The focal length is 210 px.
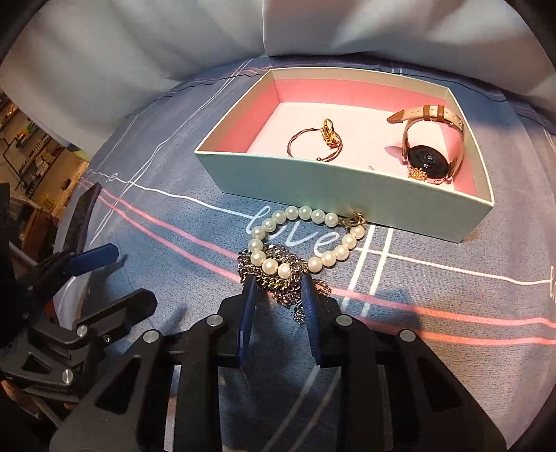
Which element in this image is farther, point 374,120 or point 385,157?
point 374,120

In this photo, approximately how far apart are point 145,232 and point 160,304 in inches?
3.31

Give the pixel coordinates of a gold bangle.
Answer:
(313,144)

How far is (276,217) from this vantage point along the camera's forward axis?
5.89 inches

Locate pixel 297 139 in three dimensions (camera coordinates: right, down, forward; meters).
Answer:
(0.020, -0.083, 0.196)

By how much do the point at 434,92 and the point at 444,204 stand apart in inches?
5.81

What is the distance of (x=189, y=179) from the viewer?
0.207 meters

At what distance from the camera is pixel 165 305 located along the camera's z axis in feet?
0.445

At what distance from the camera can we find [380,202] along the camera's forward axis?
0.115m

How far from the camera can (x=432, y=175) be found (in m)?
0.134

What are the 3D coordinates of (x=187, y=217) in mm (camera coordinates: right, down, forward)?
(-80, -6, 178)

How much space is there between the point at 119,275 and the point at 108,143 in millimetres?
525

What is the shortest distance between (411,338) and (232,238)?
0.130 metres

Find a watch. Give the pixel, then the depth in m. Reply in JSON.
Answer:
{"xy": [431, 150], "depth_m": 0.143}

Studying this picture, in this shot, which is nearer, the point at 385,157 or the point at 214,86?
the point at 385,157

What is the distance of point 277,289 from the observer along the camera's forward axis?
4.94 inches

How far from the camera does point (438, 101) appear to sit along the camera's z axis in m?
0.145

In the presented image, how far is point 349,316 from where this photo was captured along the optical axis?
0.079 m

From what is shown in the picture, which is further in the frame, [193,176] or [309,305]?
[193,176]

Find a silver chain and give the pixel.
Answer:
[278,278]
